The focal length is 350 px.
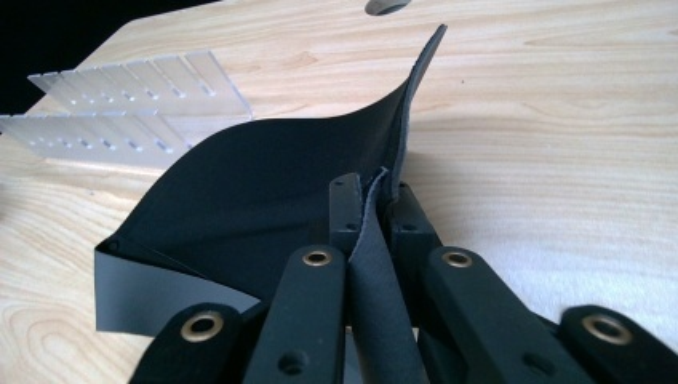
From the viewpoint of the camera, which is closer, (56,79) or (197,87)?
(197,87)

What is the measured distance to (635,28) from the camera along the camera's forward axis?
0.217 metres

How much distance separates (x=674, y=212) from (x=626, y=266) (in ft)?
0.111

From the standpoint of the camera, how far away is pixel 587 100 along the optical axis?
19.6 centimetres

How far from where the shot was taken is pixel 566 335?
0.058 meters

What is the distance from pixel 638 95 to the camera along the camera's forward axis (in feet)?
0.615

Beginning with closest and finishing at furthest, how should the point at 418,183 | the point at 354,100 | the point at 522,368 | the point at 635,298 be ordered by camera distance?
the point at 522,368 → the point at 635,298 → the point at 418,183 → the point at 354,100

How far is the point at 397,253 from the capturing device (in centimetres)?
8.5

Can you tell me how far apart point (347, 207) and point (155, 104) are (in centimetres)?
31.5

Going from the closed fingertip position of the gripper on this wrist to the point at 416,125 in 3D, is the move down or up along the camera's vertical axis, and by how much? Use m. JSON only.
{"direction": "up", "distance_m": 0.050}

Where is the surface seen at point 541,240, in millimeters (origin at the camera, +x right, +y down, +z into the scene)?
(95, 23, 162)

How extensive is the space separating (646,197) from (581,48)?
0.116m

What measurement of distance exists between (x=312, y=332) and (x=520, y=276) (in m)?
0.134

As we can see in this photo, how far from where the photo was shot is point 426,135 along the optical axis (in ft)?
0.730

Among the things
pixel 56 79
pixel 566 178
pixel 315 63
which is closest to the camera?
pixel 566 178

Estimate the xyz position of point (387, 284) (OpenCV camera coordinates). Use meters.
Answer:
(0.011, 0.020, 0.075)

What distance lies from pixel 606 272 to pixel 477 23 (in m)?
0.214

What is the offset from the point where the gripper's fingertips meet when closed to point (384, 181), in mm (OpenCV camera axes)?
(6, -10, 2)

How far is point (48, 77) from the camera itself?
37.5cm

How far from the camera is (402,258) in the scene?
85mm

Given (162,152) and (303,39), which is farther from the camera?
(303,39)

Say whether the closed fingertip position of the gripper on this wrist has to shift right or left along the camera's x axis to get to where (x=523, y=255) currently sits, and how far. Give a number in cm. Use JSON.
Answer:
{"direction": "right", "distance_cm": 7.7}

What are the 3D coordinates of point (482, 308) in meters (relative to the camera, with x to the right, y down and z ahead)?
(0.025, 0.020, 0.060)

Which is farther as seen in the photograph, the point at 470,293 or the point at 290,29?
the point at 290,29

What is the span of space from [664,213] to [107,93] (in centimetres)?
44.5

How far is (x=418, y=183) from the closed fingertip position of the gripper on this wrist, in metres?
0.100

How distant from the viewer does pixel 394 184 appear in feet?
0.348
